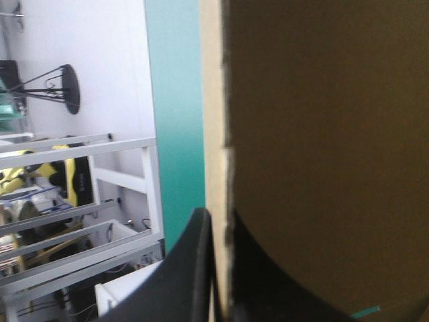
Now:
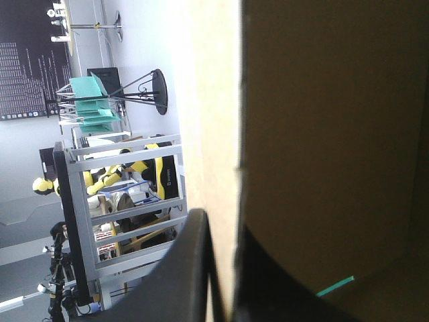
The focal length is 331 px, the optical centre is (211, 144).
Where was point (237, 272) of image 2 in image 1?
on the gripper
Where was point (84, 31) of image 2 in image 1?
out of view
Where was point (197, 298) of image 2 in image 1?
on the gripper
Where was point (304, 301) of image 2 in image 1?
on the gripper
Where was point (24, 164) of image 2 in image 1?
out of view
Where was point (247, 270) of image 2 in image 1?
on the gripper
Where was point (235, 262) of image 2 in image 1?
on the gripper
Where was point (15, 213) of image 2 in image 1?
out of view
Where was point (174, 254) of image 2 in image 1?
on the gripper
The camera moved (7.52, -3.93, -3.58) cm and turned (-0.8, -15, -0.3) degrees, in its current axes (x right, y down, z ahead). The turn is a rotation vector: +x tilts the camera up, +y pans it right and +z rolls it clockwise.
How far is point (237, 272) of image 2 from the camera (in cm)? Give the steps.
In image 1: it moves with the camera, so can't triangulate
Depth ≈ 7.6 cm
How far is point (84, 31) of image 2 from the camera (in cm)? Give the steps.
In image 1: out of view, so can't triangulate
Depth ≈ 494.5 cm
